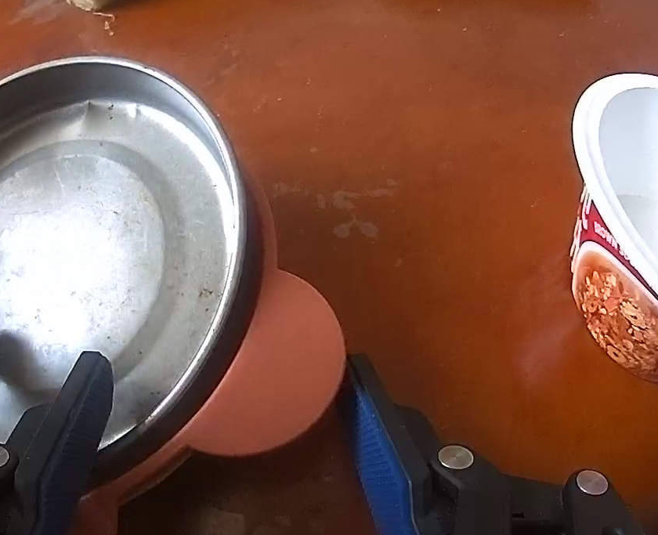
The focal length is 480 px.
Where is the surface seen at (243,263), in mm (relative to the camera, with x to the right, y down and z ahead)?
(-20, -1, 111)

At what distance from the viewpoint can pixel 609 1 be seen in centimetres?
27.9

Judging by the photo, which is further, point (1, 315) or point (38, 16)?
point (38, 16)

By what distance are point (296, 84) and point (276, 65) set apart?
0.066 ft

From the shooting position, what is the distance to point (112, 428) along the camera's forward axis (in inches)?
4.40

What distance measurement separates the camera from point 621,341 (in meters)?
0.127

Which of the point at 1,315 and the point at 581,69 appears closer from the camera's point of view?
the point at 1,315

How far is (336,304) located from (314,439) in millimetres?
43

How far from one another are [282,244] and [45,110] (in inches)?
3.94

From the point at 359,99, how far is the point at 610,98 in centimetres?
11.3

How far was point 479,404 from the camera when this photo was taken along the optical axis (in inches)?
5.27

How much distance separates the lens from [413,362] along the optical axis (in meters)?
0.142

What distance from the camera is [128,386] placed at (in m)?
0.118

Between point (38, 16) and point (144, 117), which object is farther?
point (38, 16)

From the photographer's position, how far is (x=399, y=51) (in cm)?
23.0

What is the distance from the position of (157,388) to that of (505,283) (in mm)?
113

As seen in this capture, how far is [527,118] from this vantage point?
0.201 m

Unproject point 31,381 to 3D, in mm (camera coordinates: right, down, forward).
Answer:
(-85, 35, 119)

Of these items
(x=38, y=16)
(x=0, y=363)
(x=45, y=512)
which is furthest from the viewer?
(x=38, y=16)

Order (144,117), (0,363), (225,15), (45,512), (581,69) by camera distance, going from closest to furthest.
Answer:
(45,512)
(0,363)
(144,117)
(581,69)
(225,15)

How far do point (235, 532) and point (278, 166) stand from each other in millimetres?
132

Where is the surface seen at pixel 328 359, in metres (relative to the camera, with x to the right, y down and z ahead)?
(0.000, 0.020, 0.107)

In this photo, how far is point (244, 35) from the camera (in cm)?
24.3
